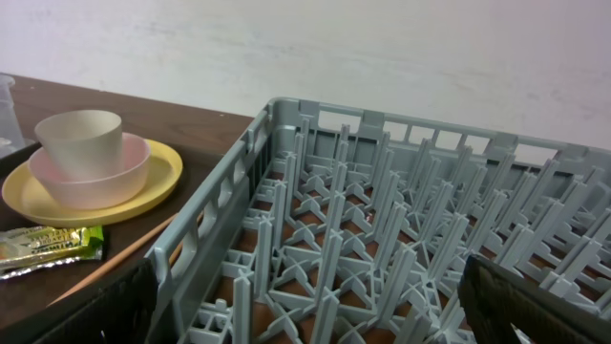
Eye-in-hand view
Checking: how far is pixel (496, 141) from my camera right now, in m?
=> 0.386 m
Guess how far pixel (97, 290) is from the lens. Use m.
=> 0.073 m
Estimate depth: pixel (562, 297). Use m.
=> 0.292 m
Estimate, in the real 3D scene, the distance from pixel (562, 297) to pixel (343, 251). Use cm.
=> 21.1 cm
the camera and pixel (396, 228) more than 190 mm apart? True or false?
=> True
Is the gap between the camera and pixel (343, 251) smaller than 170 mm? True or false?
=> False
